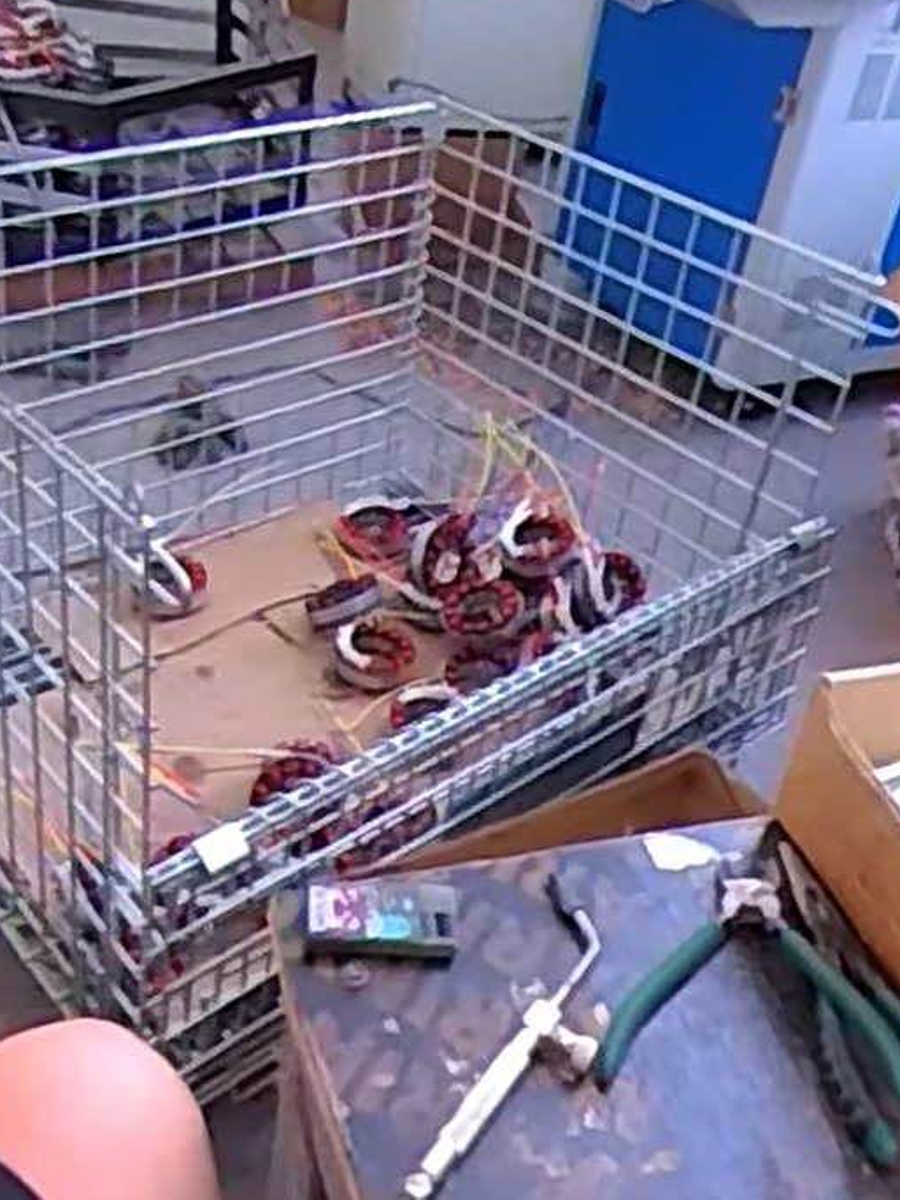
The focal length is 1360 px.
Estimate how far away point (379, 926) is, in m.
0.605
